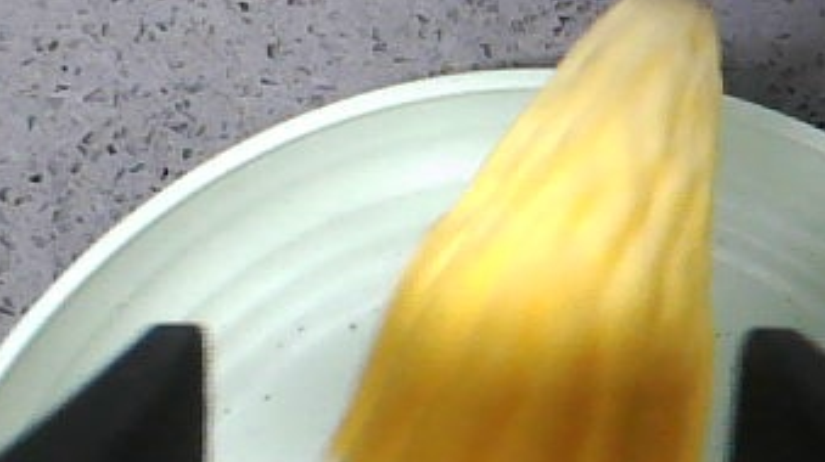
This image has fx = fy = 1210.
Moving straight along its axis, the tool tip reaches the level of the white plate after 0.07 meters.
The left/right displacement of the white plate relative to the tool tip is 0.03 meters left.
